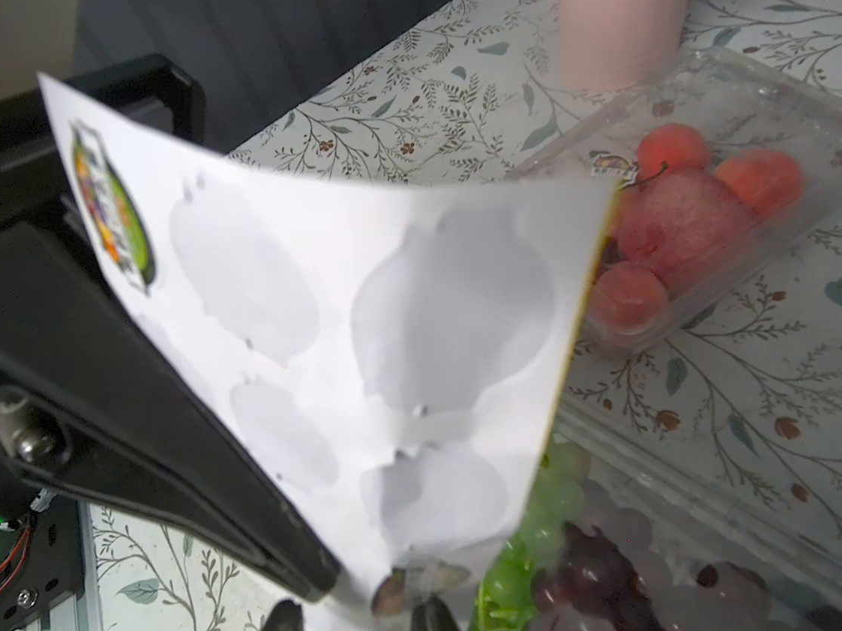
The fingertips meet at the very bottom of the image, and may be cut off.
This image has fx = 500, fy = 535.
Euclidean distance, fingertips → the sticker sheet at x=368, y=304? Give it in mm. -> 69 mm.
